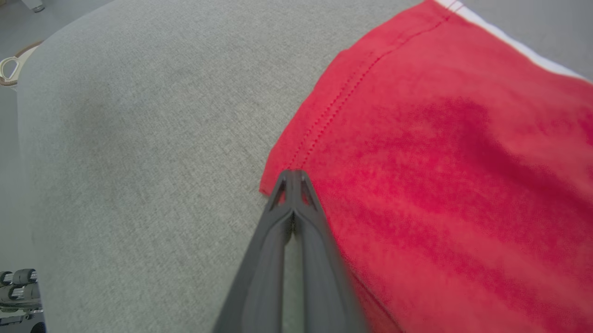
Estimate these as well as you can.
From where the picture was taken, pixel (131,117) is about 16.0 centimeters away.
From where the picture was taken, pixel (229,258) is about 10.7 centimeters away.
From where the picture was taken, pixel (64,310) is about 10.8 centimeters away.
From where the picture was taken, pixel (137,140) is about 15.0 centimeters away.
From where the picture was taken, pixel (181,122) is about 15.2 centimeters away.
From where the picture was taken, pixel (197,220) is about 11.8 centimeters away.
